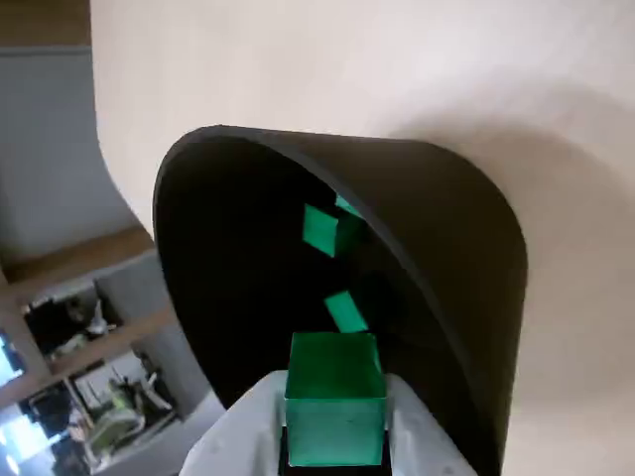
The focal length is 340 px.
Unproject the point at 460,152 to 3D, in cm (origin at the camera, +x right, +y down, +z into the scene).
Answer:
(7.2, -4.6, 14.5)

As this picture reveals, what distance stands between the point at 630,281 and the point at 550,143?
0.058 metres

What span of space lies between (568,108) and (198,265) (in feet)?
0.501

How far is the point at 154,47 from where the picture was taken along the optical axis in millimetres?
261

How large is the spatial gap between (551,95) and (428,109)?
4.4 cm

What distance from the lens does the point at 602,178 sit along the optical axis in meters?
0.119

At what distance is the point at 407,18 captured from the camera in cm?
14.3

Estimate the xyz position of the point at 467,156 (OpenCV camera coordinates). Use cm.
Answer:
(7.4, -4.4, 14.4)

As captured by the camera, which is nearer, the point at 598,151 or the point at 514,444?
the point at 598,151

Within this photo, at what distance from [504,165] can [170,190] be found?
0.420 feet

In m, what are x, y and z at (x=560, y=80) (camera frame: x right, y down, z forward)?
(0.094, -0.062, 0.118)

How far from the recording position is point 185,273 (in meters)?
0.150

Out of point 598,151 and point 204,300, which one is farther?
point 204,300

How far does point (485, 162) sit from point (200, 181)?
11.4cm

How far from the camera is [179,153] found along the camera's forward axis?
103 millimetres

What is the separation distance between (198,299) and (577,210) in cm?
15.6

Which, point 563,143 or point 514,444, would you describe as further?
point 514,444

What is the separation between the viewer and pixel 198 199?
13.6 cm

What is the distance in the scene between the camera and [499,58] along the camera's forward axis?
0.417 ft

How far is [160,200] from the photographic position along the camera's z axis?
4.71 inches

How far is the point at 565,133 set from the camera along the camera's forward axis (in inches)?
4.80
